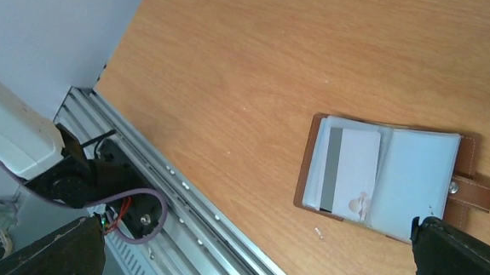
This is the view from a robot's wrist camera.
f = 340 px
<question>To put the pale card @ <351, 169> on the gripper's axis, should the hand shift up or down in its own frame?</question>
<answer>down</answer>
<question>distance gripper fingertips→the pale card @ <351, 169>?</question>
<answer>about 25.2 cm</answer>
